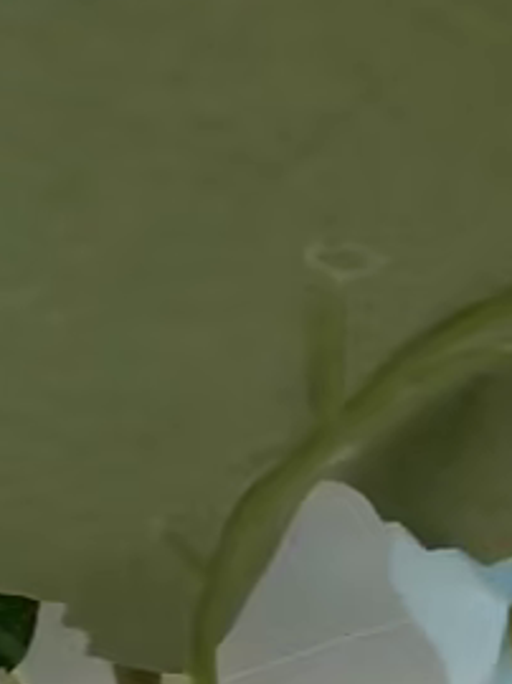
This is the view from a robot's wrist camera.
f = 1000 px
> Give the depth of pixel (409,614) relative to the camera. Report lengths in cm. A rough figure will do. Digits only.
14
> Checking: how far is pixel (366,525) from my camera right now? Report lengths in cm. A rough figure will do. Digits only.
14
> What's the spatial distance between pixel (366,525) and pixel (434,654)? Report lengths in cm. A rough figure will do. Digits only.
2
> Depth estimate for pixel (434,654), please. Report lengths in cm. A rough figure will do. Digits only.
14
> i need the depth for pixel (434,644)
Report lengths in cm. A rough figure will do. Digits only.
14
